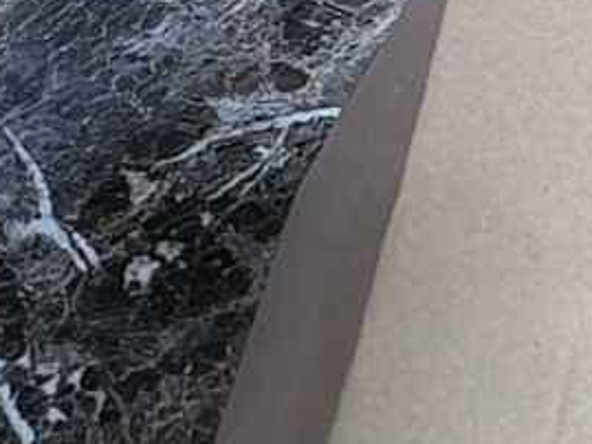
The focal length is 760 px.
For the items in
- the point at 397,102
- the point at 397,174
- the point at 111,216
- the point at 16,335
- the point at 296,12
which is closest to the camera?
the point at 397,174

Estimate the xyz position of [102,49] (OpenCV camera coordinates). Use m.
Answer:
(-0.083, -0.075, 0.315)

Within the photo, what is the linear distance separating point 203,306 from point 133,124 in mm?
82

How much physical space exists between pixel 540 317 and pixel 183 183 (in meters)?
0.21

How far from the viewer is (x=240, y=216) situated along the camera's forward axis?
0.30 m

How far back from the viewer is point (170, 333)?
0.28 meters

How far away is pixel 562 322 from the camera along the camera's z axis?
0.12 meters

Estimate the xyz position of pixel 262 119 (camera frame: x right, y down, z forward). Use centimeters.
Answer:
(-1.4, -4.4, 32.2)

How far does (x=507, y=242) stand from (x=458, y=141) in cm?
1.9

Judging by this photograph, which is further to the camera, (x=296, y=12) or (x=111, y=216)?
(x=296, y=12)

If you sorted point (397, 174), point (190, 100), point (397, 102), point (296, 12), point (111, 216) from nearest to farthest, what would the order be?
1. point (397, 174)
2. point (397, 102)
3. point (111, 216)
4. point (190, 100)
5. point (296, 12)

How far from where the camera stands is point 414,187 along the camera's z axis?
120mm

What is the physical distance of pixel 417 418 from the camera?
106 millimetres

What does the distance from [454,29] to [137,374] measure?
0.617 feet

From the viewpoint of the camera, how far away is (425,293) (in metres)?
0.11

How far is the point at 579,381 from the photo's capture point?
0.11 meters

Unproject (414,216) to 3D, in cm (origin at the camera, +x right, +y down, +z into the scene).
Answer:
(1.9, -0.1, 11.8)

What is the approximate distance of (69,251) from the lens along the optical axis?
282 millimetres

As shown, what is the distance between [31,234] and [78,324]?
4.0 centimetres

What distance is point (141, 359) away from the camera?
10.83 inches

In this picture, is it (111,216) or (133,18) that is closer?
(111,216)

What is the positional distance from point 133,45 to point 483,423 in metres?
0.26

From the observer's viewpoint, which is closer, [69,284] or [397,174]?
[397,174]
